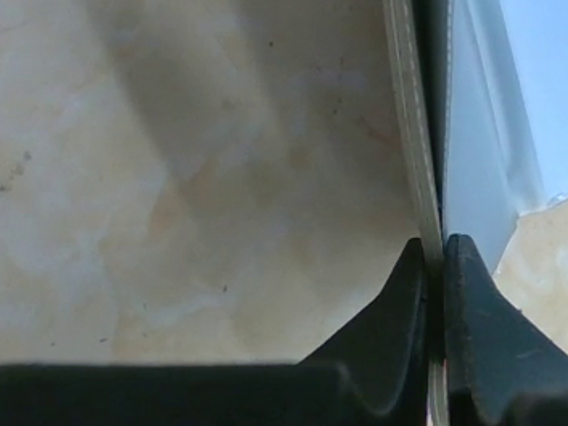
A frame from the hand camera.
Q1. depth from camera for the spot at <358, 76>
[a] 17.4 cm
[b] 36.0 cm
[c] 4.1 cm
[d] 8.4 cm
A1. a

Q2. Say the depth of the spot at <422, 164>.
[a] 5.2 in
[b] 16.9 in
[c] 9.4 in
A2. a

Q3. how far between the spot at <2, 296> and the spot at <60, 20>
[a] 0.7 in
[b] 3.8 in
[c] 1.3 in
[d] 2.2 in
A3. d

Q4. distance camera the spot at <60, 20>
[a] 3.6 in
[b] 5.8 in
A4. b

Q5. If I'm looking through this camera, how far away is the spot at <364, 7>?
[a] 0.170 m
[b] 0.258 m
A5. a

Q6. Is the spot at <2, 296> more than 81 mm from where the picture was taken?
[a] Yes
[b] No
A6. a

